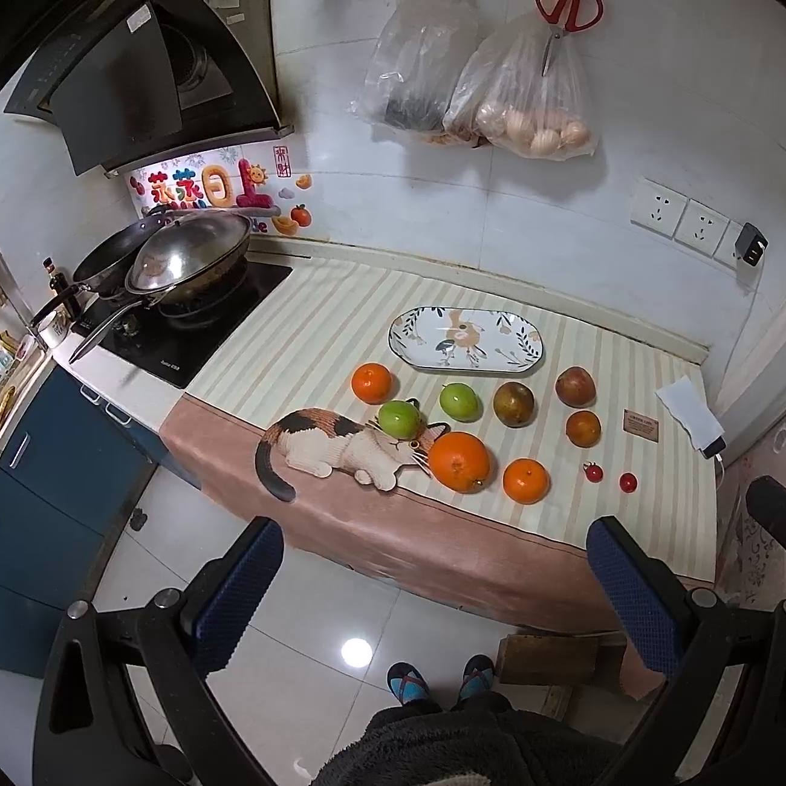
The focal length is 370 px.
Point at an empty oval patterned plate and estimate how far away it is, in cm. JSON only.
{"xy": [425, 357], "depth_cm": 63.5}
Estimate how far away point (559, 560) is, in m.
0.446
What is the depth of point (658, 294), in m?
0.611
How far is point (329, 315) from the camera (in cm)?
70.5
